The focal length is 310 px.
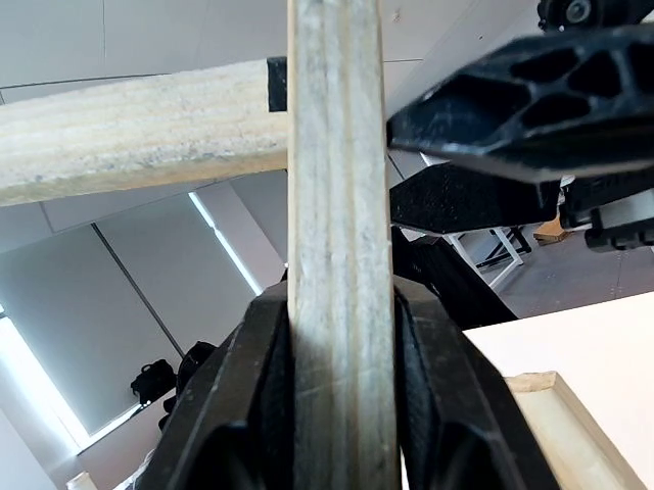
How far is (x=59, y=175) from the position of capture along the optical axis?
3.61 inches

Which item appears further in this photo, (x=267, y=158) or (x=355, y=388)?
(x=267, y=158)

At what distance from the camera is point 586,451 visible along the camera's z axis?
16.0cm

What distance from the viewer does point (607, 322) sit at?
1.726ft

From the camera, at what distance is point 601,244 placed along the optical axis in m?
0.107

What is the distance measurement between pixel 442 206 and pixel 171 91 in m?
0.102

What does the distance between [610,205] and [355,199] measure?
0.302 feet

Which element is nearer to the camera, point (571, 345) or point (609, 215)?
point (609, 215)

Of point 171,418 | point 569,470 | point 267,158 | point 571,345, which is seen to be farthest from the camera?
point 571,345

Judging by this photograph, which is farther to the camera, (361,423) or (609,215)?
(609,215)

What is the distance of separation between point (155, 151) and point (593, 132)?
104mm

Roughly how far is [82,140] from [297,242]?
0.077 m

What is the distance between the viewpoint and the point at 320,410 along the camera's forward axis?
0.217 feet

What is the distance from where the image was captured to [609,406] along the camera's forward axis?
38.8cm

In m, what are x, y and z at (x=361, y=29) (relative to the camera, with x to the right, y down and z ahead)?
(0.006, -0.058, 0.076)

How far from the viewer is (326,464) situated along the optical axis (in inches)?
2.57

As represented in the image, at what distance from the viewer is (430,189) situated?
126 millimetres

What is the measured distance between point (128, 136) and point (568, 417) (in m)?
0.229

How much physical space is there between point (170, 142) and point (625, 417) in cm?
52.5

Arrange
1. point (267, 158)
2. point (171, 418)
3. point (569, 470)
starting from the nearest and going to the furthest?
point (171, 418), point (267, 158), point (569, 470)

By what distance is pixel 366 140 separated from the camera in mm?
73

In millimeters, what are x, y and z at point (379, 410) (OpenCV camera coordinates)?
(9, 31, 66)

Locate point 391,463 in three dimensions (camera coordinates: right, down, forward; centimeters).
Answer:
(1.1, 4.1, 6.5)
